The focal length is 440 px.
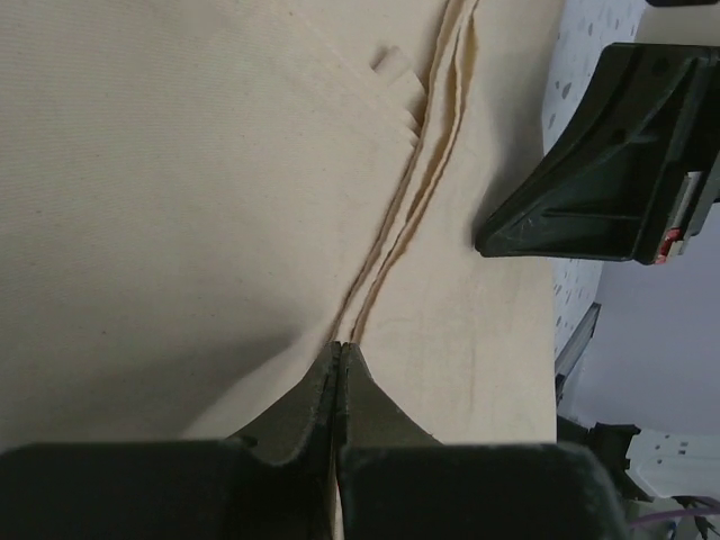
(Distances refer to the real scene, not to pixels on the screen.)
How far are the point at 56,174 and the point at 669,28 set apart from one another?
10.60 inches

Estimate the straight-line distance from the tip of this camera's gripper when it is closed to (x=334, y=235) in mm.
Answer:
38

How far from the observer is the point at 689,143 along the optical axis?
20.5 centimetres

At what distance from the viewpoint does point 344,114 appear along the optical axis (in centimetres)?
14.3

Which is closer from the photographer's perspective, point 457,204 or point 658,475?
point 457,204

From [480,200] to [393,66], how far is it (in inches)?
3.93

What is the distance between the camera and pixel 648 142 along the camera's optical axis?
0.205 meters

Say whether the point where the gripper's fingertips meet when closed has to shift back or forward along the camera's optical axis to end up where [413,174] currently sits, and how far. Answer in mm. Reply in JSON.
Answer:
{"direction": "forward", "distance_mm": 29}

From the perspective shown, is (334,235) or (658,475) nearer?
(334,235)

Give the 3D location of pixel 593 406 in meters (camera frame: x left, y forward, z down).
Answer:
(-0.470, 0.903, 0.276)

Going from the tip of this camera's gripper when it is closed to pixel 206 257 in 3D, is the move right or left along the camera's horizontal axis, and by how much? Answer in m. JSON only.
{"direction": "left", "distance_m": 0.035}

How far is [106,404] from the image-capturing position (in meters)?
0.106

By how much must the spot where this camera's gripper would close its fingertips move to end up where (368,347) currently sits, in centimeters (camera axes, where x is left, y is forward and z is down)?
(-0.9, 3.6, 0.6)

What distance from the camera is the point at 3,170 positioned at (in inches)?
3.15

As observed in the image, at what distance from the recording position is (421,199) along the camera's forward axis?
0.609 ft

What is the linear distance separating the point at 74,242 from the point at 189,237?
0.026 metres

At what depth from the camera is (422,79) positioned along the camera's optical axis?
0.584ft

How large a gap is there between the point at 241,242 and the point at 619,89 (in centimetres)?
19.3

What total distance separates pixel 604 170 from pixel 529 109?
0.220ft

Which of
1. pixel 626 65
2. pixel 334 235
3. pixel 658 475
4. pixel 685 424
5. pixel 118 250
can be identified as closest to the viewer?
pixel 118 250

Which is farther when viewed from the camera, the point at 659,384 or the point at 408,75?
the point at 659,384

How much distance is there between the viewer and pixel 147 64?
0.311 feet

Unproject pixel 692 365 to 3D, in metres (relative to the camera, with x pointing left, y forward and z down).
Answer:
(-0.558, 0.743, 0.157)

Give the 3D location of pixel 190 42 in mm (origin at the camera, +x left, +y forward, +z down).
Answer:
(41, 101, -54)

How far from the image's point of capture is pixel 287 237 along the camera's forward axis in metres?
0.138

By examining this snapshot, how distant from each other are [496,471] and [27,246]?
0.095 meters

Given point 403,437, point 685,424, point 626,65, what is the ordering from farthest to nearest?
point 685,424, point 626,65, point 403,437
